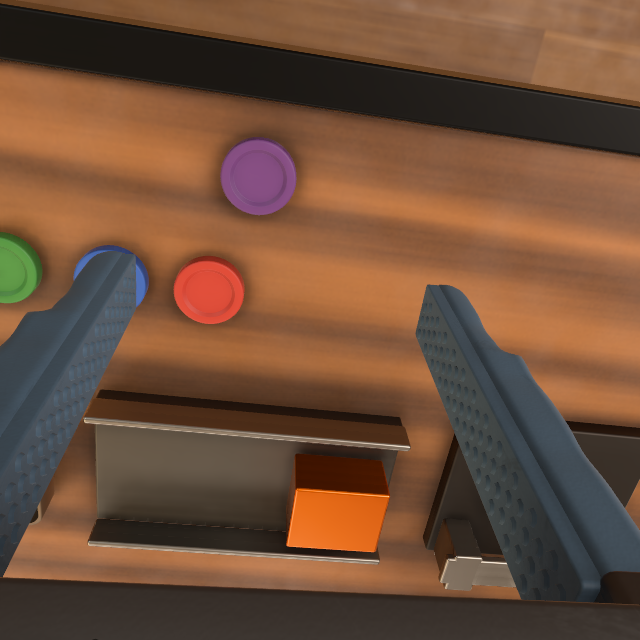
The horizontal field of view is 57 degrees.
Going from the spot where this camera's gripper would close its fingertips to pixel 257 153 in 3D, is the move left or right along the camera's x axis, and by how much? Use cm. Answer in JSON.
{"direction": "left", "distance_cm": 2.2}

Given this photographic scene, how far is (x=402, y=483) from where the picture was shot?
0.428m

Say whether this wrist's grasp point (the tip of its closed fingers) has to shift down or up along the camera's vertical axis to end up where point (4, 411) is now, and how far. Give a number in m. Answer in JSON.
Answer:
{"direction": "down", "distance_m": 0.022}

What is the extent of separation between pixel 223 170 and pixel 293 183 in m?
0.037

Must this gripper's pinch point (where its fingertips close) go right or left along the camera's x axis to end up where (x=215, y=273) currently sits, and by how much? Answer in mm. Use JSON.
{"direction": "left", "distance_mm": 49}

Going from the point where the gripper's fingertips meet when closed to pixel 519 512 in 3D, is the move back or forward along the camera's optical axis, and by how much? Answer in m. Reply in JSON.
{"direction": "back", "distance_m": 0.069}

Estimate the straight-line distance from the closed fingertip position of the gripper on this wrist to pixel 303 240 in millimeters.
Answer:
178

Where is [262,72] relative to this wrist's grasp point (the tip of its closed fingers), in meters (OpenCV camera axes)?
(-0.018, -0.117, 0.128)

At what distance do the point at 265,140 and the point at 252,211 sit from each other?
38 mm

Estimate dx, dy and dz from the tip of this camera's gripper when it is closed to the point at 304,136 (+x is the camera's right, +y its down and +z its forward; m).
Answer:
(0.002, -0.091, 0.148)

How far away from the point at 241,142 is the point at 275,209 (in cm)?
3.9

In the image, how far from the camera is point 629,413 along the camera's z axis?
0.410 metres

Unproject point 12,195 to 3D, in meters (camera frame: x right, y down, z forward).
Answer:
(-0.168, -0.068, 0.322)

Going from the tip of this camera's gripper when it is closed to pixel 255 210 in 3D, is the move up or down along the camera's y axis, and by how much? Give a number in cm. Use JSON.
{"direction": "up", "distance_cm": 5.3}

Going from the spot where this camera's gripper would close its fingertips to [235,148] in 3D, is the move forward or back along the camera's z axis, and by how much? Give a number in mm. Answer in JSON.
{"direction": "forward", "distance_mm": 138}

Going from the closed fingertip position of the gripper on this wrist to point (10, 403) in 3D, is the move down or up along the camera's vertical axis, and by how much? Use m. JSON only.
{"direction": "down", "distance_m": 0.021}

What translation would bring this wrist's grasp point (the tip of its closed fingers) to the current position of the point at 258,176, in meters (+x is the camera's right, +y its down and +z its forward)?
(-0.022, -0.070, 0.147)

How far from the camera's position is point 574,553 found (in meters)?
0.085

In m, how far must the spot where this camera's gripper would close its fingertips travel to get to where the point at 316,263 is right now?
0.183

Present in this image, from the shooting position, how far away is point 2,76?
0.295 metres
